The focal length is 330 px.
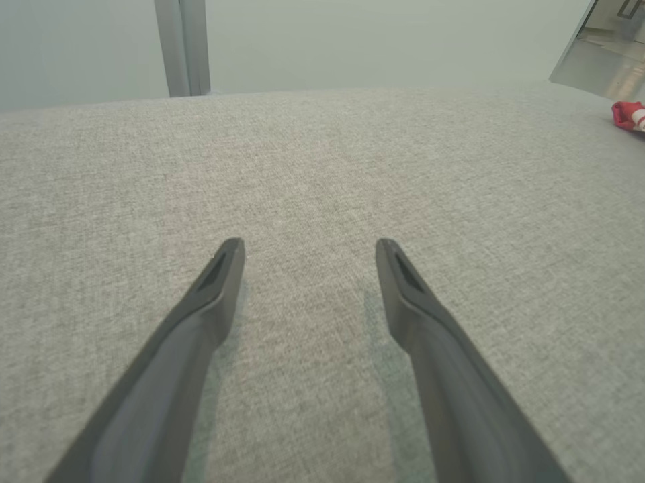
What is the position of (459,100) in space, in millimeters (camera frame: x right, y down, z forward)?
(127, -131, 305)

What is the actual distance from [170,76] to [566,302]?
0.576m

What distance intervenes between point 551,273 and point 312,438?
120 millimetres

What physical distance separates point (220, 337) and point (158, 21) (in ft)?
1.777

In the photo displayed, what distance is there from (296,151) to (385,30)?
0.588 meters

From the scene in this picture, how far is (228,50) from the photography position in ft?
1.704

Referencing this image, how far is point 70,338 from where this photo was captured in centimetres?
9.0

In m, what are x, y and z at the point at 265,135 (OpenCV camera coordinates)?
(-0.034, -0.065, 0.196)

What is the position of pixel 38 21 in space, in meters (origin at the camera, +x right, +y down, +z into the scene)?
(-0.365, -0.284, 0.372)

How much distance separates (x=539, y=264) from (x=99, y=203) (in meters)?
0.188

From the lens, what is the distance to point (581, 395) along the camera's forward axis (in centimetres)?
10.6

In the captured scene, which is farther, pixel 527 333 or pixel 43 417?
pixel 527 333

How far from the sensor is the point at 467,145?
0.222 metres

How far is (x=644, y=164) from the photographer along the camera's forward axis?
0.826 feet

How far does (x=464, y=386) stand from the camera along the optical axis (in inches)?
2.49

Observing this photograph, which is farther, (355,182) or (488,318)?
(355,182)

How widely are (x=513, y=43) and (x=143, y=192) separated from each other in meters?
0.981

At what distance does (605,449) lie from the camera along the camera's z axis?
9.5cm

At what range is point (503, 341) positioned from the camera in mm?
114

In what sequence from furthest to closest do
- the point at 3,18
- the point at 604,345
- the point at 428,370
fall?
1. the point at 3,18
2. the point at 604,345
3. the point at 428,370

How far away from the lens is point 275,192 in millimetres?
153

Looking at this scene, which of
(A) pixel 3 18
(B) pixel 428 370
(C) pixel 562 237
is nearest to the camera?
(B) pixel 428 370

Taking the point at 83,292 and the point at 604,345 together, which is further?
the point at 604,345
